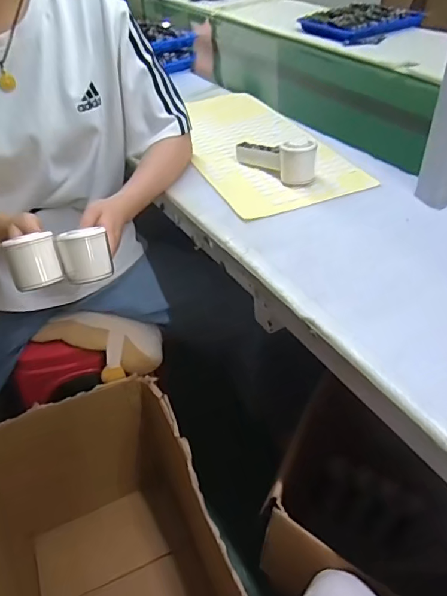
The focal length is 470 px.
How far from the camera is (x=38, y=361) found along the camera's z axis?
96.4 cm

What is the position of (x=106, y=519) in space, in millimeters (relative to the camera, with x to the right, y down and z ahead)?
(-283, 533, 1116)

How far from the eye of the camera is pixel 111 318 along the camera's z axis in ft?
3.170

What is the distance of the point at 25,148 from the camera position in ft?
2.435

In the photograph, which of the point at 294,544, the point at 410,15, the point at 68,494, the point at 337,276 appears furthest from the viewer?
the point at 410,15

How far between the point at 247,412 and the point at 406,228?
62.3cm

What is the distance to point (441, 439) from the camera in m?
0.421

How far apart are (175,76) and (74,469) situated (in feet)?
3.278

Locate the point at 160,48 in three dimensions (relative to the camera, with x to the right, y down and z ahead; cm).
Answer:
(-17.0, -67.2, 127.6)

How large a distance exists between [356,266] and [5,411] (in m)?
1.104

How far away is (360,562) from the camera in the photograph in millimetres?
1063

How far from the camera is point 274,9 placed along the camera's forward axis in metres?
1.938

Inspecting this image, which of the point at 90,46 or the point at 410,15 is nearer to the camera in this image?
the point at 90,46

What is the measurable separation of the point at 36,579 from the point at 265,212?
94.3 centimetres

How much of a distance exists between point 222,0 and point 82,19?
1575 millimetres

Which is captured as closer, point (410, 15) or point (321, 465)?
point (321, 465)

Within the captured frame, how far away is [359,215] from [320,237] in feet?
0.277

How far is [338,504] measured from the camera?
110.3 cm

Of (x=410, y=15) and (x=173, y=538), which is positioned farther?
(x=410, y=15)

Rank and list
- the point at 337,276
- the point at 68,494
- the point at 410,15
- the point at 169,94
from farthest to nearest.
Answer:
1. the point at 410,15
2. the point at 68,494
3. the point at 169,94
4. the point at 337,276

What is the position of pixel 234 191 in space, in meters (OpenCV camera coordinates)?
(0.018, -0.173, 0.764)

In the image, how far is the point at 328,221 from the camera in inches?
27.23

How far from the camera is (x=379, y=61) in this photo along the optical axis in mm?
1279
